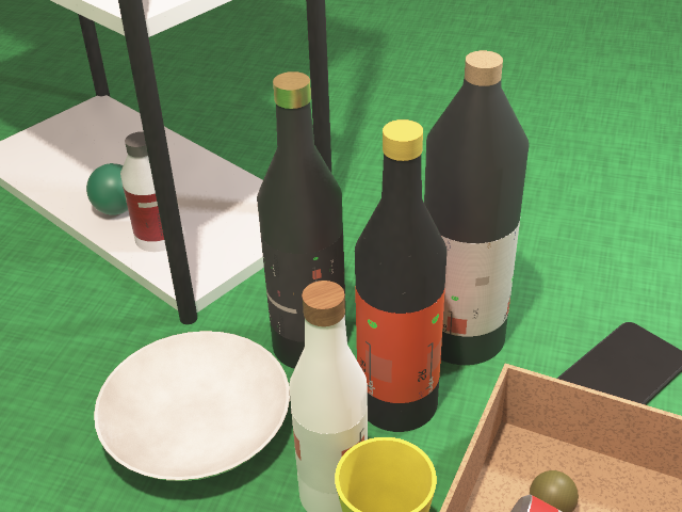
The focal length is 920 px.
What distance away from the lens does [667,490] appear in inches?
30.86

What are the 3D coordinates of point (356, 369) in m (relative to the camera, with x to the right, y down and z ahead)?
(0.012, 0.086, 0.690)

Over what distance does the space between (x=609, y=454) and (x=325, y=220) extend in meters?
0.33

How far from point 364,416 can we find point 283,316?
18.1cm

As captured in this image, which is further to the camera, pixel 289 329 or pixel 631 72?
pixel 631 72

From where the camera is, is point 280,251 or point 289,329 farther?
point 289,329

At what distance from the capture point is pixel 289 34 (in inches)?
57.89

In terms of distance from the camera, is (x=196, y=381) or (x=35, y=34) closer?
(x=196, y=381)

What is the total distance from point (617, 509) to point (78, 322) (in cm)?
56.6

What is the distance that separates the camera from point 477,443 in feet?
2.46

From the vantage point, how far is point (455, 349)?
35.19 inches

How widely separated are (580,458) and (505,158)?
0.28 m

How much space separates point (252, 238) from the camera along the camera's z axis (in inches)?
41.11

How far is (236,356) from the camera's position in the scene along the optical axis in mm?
892

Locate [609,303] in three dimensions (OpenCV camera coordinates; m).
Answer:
(0.284, 0.050, 0.968)

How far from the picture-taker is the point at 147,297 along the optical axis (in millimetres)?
996

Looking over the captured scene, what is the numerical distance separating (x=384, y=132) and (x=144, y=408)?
370 millimetres

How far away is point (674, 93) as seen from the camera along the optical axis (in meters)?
1.30

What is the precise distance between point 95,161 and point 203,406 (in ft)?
1.46

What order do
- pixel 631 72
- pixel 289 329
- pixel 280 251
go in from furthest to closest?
pixel 631 72, pixel 289 329, pixel 280 251

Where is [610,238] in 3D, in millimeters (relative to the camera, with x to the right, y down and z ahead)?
(309, -20, 1052)

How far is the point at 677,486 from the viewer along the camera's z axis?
0.79 metres

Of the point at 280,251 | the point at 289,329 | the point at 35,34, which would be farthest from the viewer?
the point at 35,34
